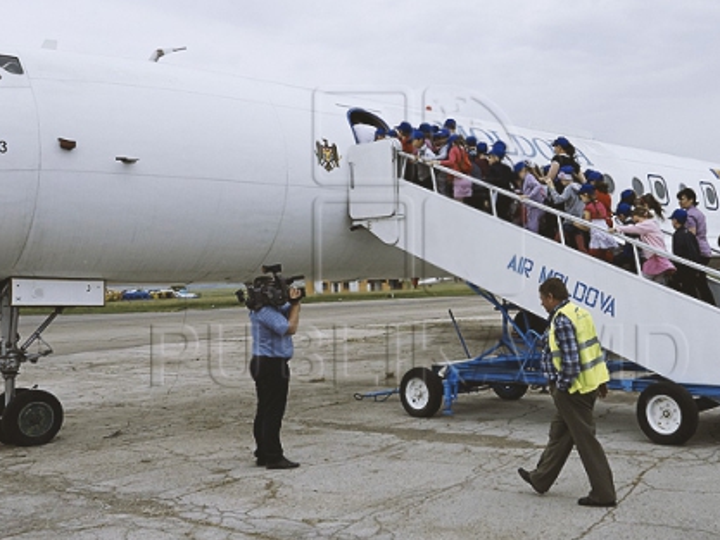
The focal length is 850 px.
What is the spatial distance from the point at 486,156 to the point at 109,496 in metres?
5.92

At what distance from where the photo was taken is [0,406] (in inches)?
361

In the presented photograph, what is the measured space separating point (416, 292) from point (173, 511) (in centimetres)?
7201

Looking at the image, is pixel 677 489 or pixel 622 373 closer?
pixel 677 489

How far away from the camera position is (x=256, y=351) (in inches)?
300

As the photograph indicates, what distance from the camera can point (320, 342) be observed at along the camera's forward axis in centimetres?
2265

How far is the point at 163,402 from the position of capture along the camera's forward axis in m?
12.3

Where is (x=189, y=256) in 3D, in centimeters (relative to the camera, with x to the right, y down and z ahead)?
(-178, -15, 903)

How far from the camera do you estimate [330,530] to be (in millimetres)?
5527

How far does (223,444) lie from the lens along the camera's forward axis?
882 cm

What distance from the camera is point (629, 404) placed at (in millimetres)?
10596

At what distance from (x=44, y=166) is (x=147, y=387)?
686 centimetres

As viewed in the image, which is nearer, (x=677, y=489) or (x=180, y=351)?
(x=677, y=489)

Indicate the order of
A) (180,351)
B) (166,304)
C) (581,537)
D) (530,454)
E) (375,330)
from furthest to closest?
(166,304) → (375,330) → (180,351) → (530,454) → (581,537)

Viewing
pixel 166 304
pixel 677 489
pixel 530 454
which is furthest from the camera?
pixel 166 304

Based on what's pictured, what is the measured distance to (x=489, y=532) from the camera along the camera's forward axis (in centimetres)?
532

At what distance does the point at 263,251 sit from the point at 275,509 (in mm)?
3952

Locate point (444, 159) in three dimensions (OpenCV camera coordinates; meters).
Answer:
(0.98, -1.28, 9.76)

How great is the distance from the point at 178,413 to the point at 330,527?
19.7 feet

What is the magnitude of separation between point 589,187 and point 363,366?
8061 mm

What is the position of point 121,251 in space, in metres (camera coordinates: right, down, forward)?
(-2.35, -0.19, 8.60)

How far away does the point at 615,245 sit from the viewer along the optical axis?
893 cm

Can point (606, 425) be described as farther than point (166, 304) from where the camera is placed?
No
